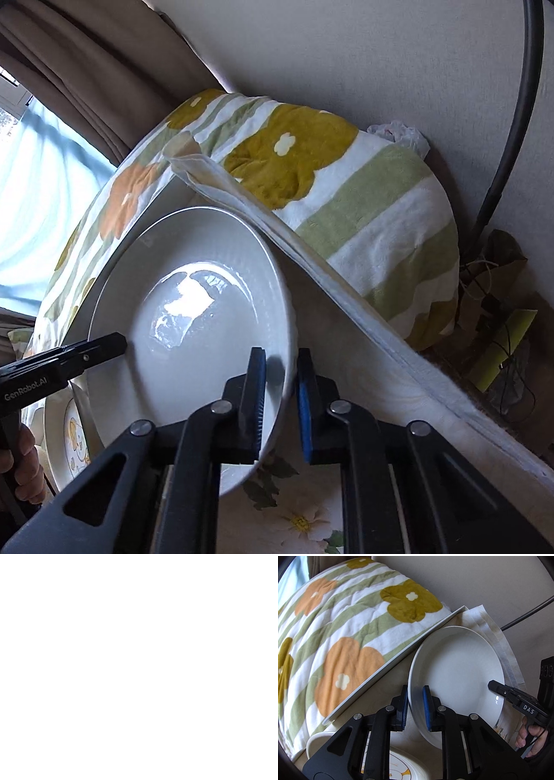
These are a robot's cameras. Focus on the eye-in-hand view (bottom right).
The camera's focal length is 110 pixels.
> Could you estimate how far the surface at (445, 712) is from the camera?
7.2 cm.
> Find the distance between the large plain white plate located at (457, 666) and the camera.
15.7 cm.
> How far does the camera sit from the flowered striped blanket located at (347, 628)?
30.7 cm.
